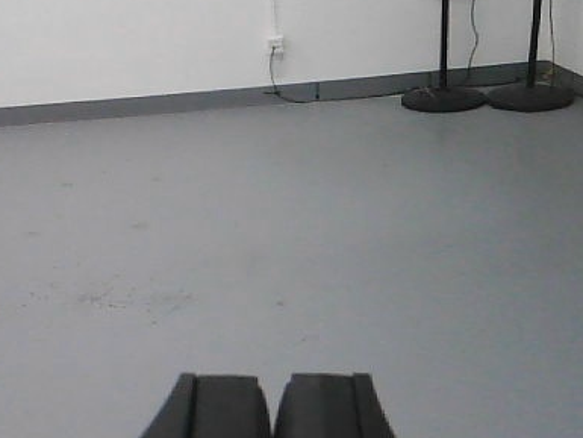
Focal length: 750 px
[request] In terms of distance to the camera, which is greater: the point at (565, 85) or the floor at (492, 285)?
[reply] The point at (565, 85) is further.
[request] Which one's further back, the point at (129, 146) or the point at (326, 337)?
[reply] The point at (129, 146) is further away.
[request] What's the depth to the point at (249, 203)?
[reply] Estimated at 2.60m.
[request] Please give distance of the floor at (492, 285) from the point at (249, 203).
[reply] Approximately 0.94m.
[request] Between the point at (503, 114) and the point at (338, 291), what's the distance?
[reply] That's roughly 1.75m.
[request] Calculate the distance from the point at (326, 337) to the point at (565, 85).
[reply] Somewhere around 2.47m.
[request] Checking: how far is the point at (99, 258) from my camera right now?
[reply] The depth is 2.26m.
